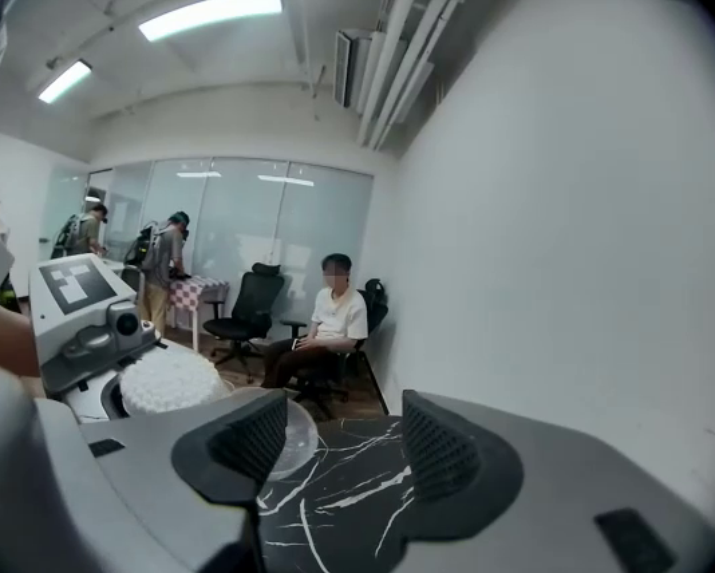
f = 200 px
Could you estimate how much farther the surface at [386, 159] is from the camera than the surface at [489, 255]?
A) 81 cm
B) 175 cm

B

I'm trying to figure out if the surface at [434, 355] or the surface at [459, 359] is closer to the camera. Which?
A) the surface at [434, 355]
B) the surface at [459, 359]

B

Is the separation between the surface at [360, 265] and the camera under 100 cm?
A) Yes
B) No

B

Is distance camera to the surface at [466, 130] smaller than 50 cm?
A) Yes
B) No

B

Find the distance between the surface at [363, 288] and the camera.
A) 989 cm
B) 516 cm
C) 269 cm
D) 1894 cm

C

